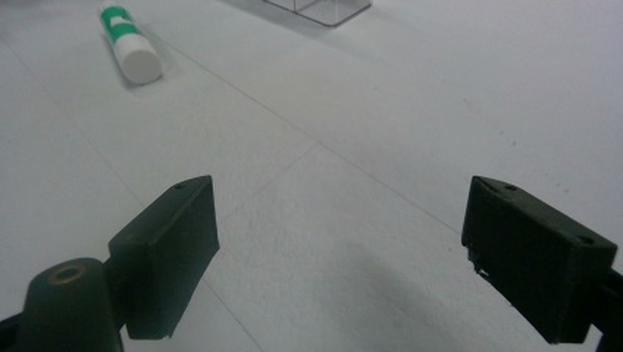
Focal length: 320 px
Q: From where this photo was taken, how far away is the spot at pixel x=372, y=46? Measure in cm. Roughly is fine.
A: 24
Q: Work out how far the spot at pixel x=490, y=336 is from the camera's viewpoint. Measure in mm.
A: 122
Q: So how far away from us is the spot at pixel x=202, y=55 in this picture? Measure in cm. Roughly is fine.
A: 25
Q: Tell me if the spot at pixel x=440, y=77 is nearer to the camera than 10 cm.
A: No
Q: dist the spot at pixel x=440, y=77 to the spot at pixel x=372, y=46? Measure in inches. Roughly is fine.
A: 2
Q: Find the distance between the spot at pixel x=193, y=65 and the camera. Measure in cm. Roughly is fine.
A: 24
